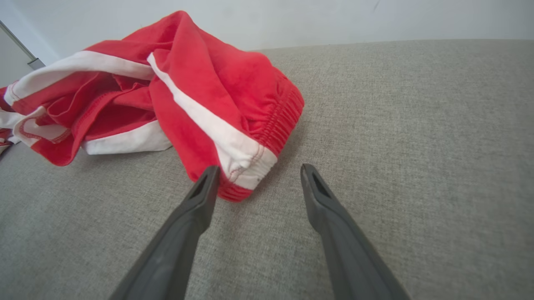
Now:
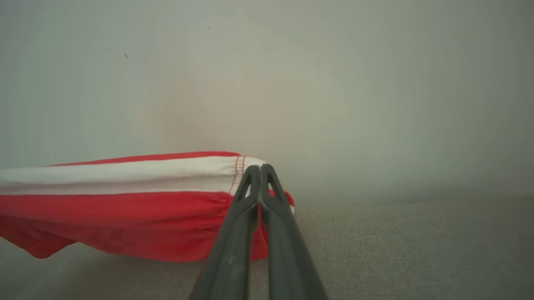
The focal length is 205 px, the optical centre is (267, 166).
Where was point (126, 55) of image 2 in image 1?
out of view
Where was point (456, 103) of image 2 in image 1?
out of view
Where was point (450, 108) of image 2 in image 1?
out of view
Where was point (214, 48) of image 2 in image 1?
out of view
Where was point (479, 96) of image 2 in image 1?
out of view
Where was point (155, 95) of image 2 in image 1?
out of view
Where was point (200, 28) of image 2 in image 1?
out of view
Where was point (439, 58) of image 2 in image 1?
out of view
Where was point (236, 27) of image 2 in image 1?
out of view
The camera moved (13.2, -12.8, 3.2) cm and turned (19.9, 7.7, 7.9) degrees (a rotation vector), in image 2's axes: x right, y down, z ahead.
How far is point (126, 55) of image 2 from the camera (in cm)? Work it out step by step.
In image 1: out of view, so can't triangulate
Estimated depth ≈ 35.0 cm
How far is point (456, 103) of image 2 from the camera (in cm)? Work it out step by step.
In image 1: out of view, so can't triangulate
Estimated depth ≈ 27.8 cm
